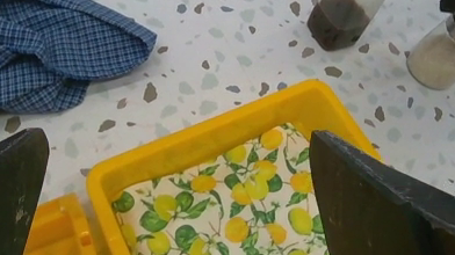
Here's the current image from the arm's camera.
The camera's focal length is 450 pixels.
(1) Relative to the gripper, how far over to the left or right is the yellow plastic compartment tray near [309, 106]? Tell me briefly.
Solution: Roughly 116 mm right for the yellow plastic compartment tray near [309, 106].
(2) How far does the camera sit from the yellow plastic compartment tray near [309, 106]? Tell me briefly.
Solution: Estimated at 452 mm.
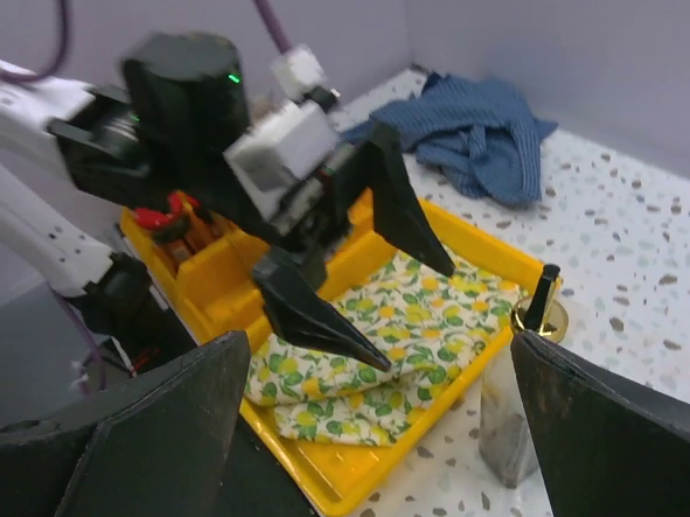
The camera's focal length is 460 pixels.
(3) Relative to the gripper, how far over to the left or right is the lemon-print cloth near [432, 322]? Tell me briefly.
Solution: Roughly 62 mm right for the lemon-print cloth near [432, 322].
(4) How far does the camera sit from the lemon-print cloth near [432, 322]? Tell me briefly.
Solution: Estimated at 562 mm.
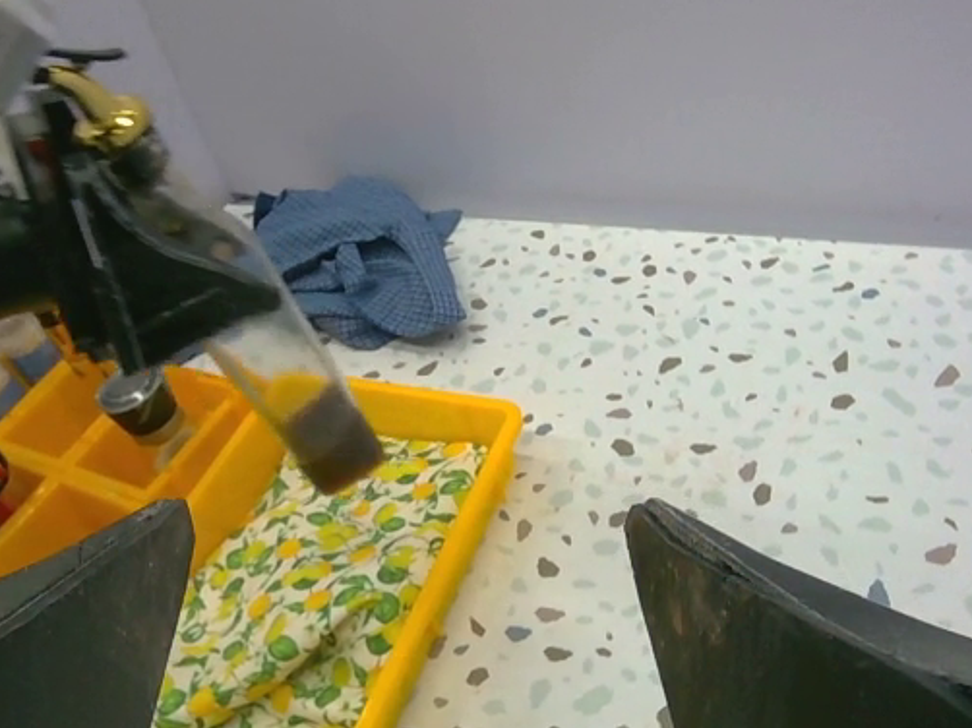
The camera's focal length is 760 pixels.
(5) Relative to the gripper, how far over to the left or right is the lemon-print cloth near [291, 618]? Tell me briefly.
Solution: Roughly 83 mm left for the lemon-print cloth near [291, 618].
(6) How far does the camera sit from the lemon-print cloth near [291, 618]? Tell me briefly.
Solution: Estimated at 528 mm.
